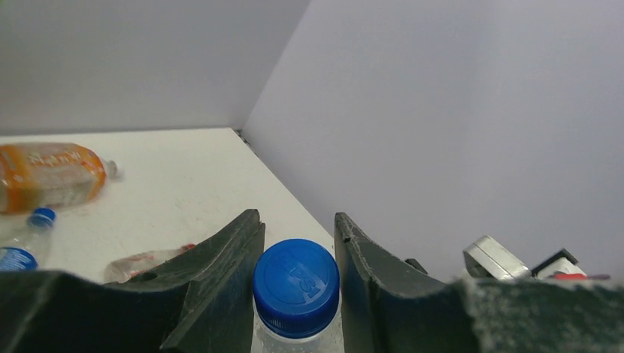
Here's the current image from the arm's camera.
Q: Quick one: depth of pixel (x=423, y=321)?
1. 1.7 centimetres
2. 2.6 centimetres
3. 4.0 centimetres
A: 3
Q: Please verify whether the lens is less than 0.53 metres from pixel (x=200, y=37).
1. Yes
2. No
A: 2
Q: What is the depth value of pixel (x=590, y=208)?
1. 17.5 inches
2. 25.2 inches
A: 2
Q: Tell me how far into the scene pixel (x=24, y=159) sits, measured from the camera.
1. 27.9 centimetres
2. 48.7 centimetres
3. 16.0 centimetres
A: 2
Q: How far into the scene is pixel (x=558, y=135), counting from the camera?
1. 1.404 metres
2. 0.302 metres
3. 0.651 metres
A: 3
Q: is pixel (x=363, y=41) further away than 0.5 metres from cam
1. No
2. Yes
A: 2
